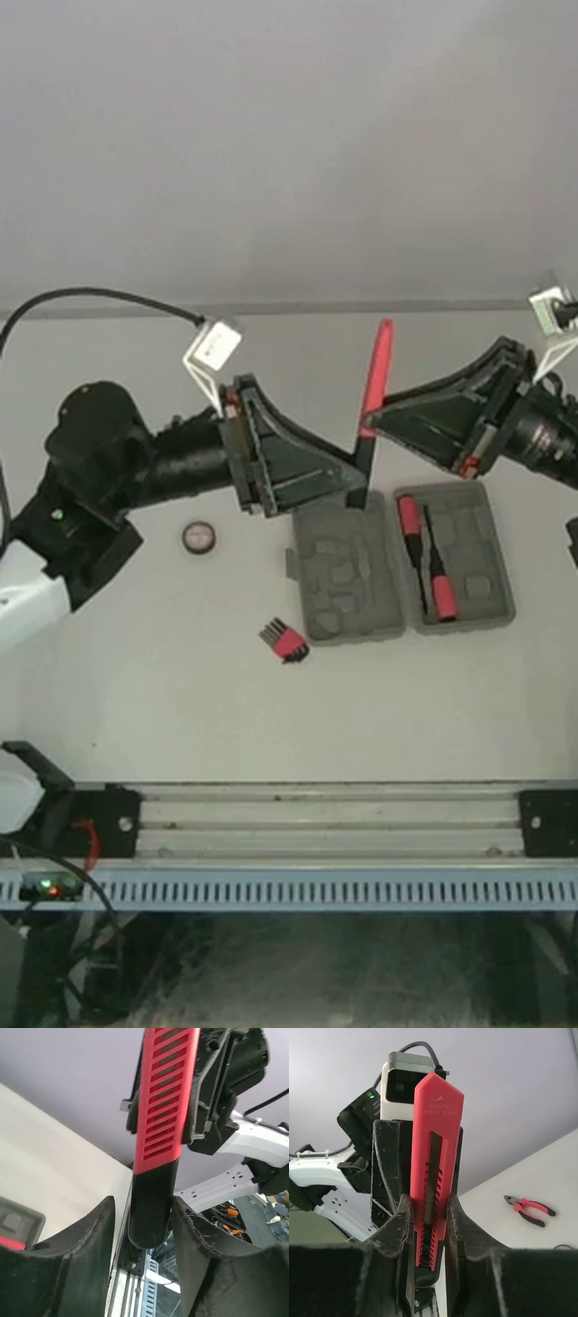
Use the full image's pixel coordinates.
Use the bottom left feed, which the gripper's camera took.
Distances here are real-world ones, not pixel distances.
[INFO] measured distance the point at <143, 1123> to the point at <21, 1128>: 59.3 cm
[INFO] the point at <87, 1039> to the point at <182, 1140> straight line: 62.7 cm
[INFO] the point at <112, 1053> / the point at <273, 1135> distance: 47.3 cm
